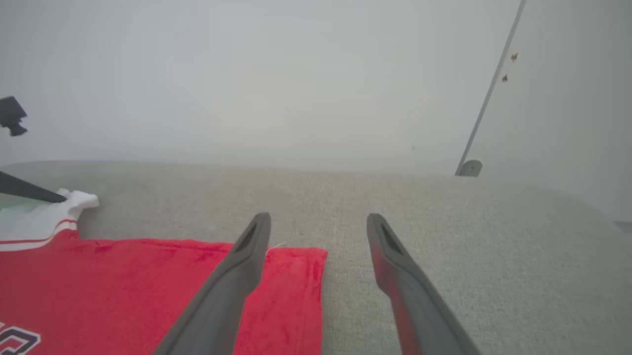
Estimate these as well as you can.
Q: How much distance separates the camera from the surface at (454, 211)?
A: 28.9 centimeters
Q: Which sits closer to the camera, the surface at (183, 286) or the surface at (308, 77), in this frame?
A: The surface at (183, 286)
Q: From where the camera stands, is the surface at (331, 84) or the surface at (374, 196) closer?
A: The surface at (374, 196)
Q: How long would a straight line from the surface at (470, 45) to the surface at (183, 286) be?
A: 50.8 centimeters
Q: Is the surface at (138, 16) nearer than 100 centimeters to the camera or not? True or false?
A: True
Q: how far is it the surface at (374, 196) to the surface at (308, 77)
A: 25.9 centimeters
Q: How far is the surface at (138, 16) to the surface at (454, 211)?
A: 57.8 centimeters
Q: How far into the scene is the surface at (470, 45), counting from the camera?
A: 38.4 centimeters
